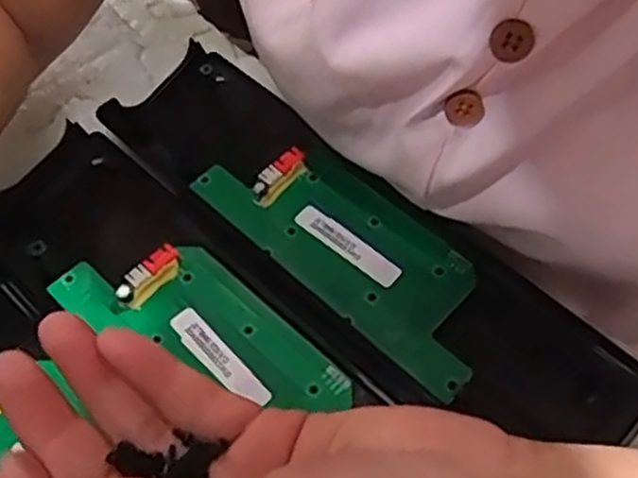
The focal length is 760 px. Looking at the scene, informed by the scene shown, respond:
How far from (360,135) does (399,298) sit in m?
0.069

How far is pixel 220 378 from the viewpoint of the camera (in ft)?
0.898

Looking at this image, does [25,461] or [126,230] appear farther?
[126,230]

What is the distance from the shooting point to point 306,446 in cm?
20.5

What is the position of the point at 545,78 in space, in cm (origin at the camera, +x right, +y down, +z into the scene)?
(6.2, -4.4, 20.4)

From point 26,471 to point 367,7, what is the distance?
5.98 inches

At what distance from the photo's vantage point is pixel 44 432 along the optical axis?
0.192 meters

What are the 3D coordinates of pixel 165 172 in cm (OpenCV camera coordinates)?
(-6.7, -2.9, 33.2)

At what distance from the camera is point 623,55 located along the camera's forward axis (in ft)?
0.618

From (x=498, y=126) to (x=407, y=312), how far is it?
0.304ft

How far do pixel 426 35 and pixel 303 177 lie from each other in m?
0.121

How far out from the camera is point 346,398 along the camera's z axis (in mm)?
268

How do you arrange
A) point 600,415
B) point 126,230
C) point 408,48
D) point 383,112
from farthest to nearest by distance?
point 126,230
point 600,415
point 383,112
point 408,48

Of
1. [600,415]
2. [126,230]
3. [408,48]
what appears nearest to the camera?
[408,48]

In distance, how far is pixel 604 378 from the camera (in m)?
0.282

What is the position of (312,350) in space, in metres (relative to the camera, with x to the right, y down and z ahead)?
(-0.002, 0.041, 0.279)

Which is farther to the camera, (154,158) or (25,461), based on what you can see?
(154,158)

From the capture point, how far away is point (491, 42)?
0.643ft

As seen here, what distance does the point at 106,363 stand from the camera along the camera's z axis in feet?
0.661

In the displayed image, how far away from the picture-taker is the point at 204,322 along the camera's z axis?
0.286 meters

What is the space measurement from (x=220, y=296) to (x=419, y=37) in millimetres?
131

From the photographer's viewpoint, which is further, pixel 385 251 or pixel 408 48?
pixel 385 251

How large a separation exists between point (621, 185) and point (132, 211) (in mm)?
260
